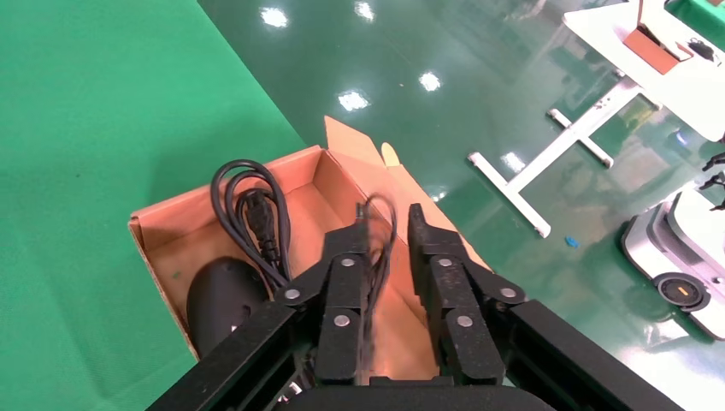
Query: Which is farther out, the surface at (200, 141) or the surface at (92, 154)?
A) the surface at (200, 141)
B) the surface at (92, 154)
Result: A) the surface at (200, 141)
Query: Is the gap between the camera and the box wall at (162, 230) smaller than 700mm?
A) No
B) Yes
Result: B) Yes
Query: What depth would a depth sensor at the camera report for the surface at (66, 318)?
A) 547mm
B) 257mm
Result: B) 257mm
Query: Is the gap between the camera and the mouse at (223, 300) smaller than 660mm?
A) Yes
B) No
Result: A) Yes
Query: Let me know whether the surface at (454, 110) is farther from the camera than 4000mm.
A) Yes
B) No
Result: B) No
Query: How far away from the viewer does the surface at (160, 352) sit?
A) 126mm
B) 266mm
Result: B) 266mm
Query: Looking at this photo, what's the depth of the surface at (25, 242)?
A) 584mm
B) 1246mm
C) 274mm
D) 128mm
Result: C) 274mm
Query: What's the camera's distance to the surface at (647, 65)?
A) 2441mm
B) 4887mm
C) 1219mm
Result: C) 1219mm
